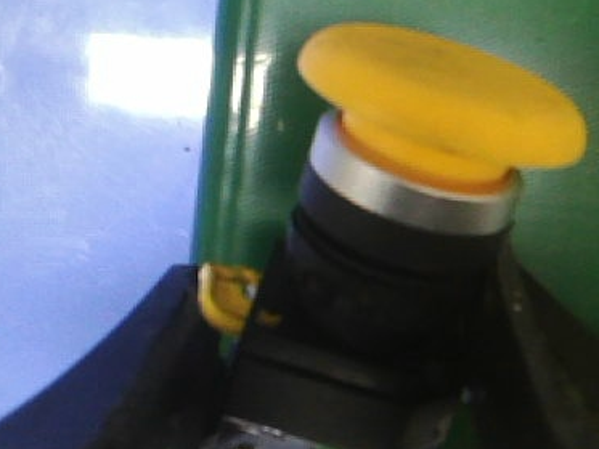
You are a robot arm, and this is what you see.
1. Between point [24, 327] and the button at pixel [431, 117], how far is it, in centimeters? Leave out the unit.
16.6
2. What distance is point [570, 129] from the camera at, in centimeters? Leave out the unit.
11.4
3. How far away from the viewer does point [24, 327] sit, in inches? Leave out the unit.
9.2
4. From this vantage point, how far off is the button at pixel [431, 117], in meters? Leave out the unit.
0.106
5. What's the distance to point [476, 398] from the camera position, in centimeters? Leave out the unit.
11.7
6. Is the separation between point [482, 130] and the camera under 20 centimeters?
yes
